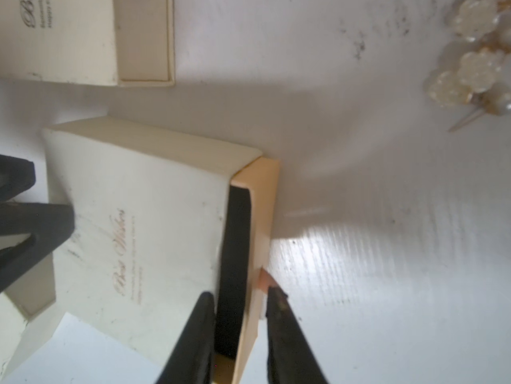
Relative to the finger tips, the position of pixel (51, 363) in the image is lower.
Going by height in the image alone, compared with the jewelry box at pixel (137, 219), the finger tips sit lower.
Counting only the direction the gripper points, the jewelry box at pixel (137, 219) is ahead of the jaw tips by 2.3 cm.
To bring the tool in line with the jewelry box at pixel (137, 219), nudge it left.
